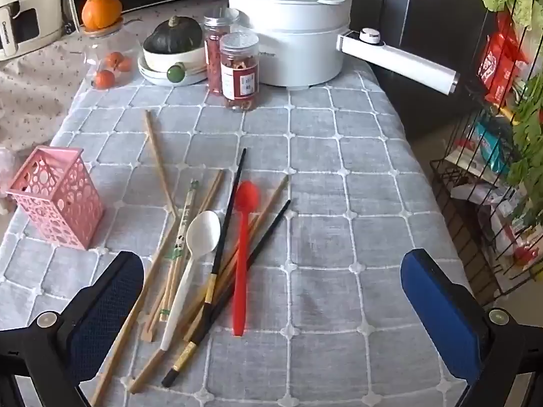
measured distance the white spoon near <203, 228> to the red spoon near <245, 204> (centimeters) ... 5.8
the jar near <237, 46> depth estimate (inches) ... 16.1
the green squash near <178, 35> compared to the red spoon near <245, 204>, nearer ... red spoon
